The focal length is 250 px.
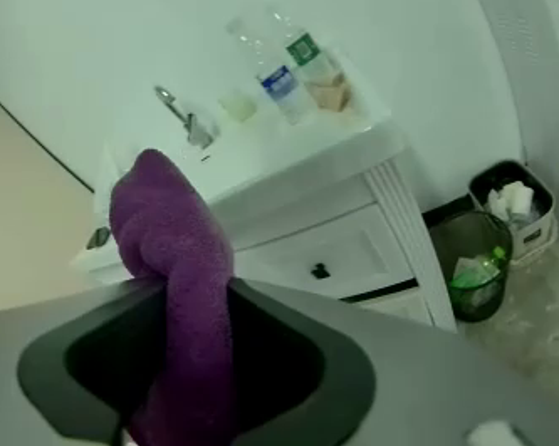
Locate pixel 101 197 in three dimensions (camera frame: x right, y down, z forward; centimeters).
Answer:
(-64.6, -6.7, 78.5)

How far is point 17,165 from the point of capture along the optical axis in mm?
869

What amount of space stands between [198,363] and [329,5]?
74.9cm

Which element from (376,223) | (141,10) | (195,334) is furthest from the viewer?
(141,10)

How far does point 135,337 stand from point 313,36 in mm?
739

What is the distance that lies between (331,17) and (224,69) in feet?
1.129

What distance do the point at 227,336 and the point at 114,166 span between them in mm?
929

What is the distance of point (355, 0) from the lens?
0.499 metres

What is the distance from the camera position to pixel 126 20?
0.534 m

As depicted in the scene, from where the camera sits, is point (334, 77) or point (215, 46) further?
point (215, 46)

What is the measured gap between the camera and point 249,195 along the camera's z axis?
35.5cm

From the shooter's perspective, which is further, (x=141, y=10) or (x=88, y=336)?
(x=141, y=10)

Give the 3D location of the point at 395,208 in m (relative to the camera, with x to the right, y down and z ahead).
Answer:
(0.186, -0.017, 0.415)

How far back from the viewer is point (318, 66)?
508mm

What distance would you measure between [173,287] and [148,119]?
36.28 inches

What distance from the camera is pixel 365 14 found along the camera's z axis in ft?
1.709

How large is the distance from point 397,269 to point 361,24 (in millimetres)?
590

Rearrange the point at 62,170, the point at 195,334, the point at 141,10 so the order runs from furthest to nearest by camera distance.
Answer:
the point at 62,170, the point at 141,10, the point at 195,334

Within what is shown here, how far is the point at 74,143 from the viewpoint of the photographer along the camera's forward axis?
3.102ft

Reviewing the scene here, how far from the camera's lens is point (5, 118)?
83.3cm

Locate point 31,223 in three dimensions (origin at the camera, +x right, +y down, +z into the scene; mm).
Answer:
(-1175, 85, 880)

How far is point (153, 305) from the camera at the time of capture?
9.1 cm

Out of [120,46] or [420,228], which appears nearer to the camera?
[420,228]
